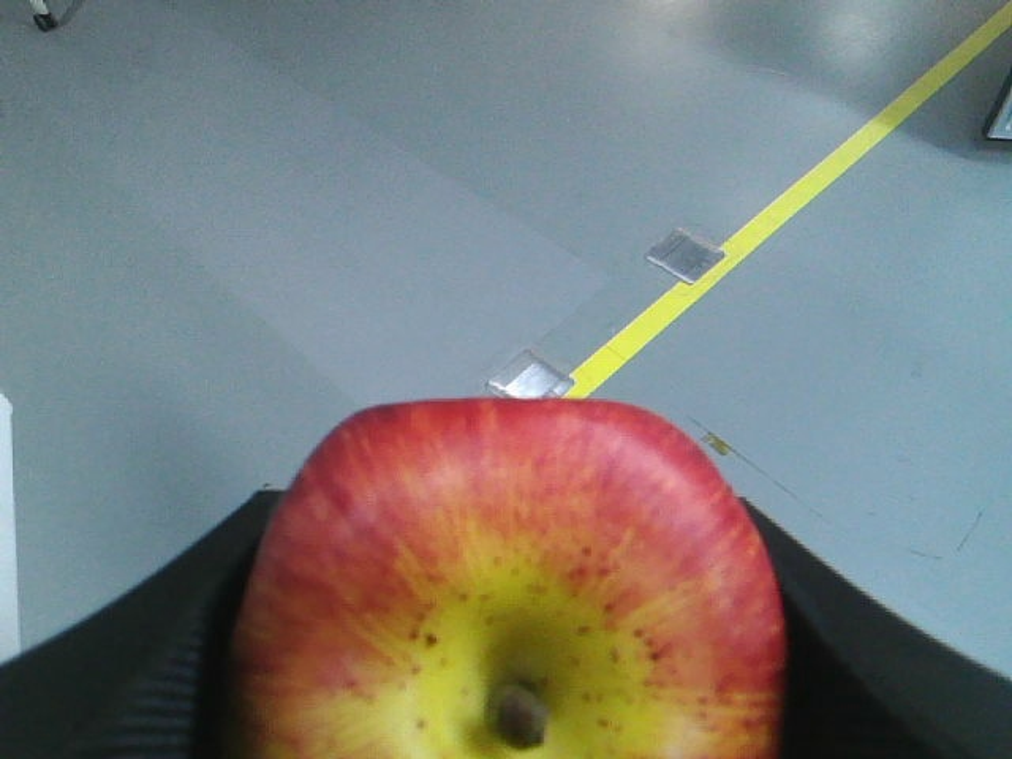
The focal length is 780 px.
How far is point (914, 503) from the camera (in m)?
1.199
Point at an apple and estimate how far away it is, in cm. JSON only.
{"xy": [490, 576], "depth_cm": 8.8}
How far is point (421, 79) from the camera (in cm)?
201.3
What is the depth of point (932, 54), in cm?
196.2
